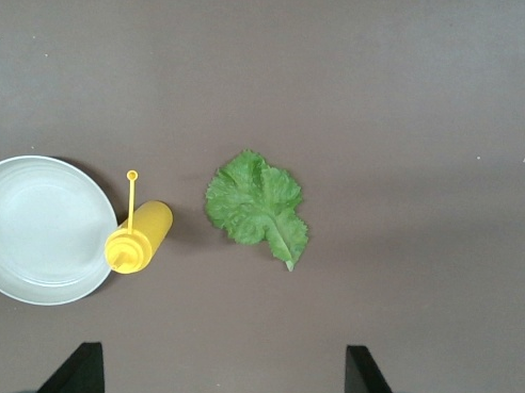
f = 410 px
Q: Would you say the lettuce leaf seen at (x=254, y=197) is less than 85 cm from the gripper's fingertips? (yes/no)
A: yes
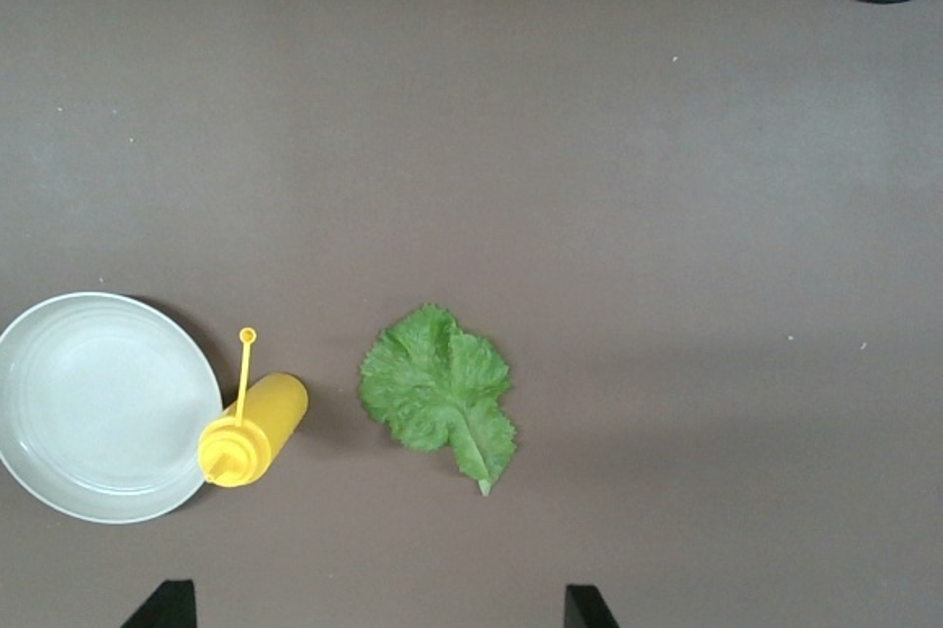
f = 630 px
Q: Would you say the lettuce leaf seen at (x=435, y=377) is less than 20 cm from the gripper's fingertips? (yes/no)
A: no
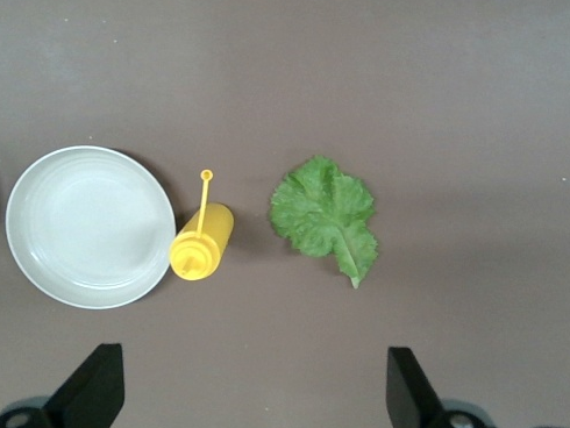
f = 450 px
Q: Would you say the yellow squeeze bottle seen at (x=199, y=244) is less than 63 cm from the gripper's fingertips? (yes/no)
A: yes
